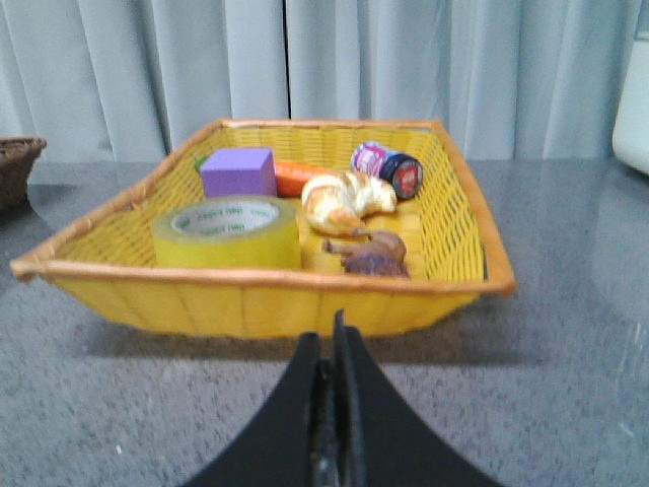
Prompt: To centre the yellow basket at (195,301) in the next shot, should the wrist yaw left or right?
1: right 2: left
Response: 2

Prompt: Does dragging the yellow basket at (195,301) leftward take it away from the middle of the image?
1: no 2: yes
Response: 2

